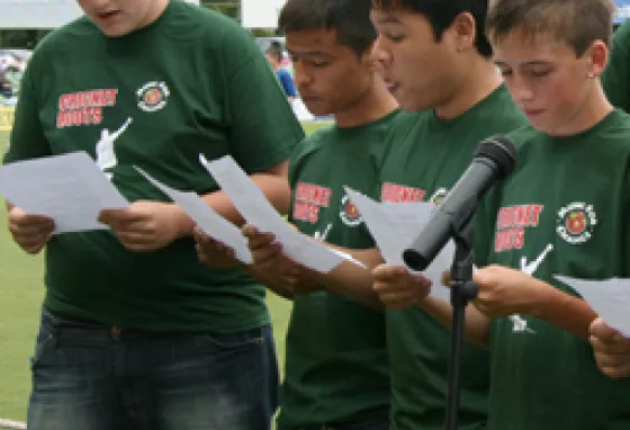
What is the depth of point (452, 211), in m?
3.584
